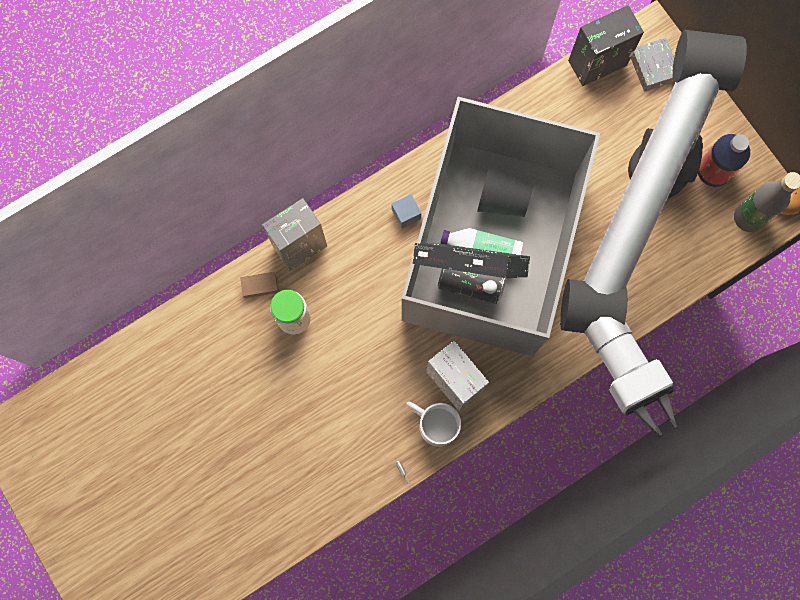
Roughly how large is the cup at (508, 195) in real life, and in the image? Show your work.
Actual span: about 8.9 cm
Endpoints: (483, 188), (528, 201)
Span in the image = sqrt((528 - 483)^2 + (201 - 188)^2) = 47 px
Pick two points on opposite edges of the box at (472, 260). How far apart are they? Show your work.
Actual span: about 19.6 cm
Endpoints: (414, 252), (528, 268)
Span in the image = sqrt((528 - 414)^2 + (268 - 252)^2) = 115 px
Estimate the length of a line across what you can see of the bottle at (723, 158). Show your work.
Actual span: about 6.5 cm
Endpoints: (712, 147), (736, 171)
Span in the image = sqrt((736 - 712)^2 + (171 - 147)^2) = 34 px
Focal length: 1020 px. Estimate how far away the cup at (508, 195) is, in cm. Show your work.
Depth = focal length * actual span / span in the image = 1020 * 8.9 / 47 = 193.1 cm
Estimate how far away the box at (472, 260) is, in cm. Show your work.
Depth = focal length * actual span / span in the image = 1020 * 19.6 / 115 = 173.8 cm
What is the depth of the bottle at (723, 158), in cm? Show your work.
Depth = focal length * actual span / span in the image = 1020 * 6.5 / 34 = 195.0 cm
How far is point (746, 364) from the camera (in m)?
2.70
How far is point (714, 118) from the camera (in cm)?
203.9
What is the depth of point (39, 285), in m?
2.23
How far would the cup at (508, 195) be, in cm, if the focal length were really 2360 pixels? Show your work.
Depth = focal length * actual span / span in the image = 2360 * 8.9 / 47 = 446.9 cm
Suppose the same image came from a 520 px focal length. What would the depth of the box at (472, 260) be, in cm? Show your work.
Depth = focal length * actual span / span in the image = 520 * 19.6 / 115 = 88.6 cm
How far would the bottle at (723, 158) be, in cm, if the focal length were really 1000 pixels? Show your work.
Depth = focal length * actual span / span in the image = 1000 * 6.5 / 34 = 191.2 cm
